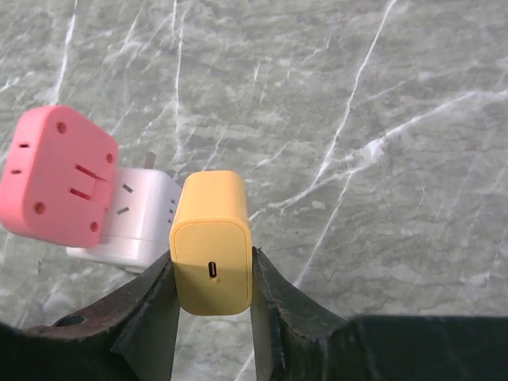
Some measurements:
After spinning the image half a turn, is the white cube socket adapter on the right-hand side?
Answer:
Yes
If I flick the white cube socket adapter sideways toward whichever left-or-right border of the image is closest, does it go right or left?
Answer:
Left
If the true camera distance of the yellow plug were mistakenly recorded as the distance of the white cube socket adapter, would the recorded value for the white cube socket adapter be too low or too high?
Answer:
Too low
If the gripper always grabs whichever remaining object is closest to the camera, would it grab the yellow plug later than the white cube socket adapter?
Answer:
No
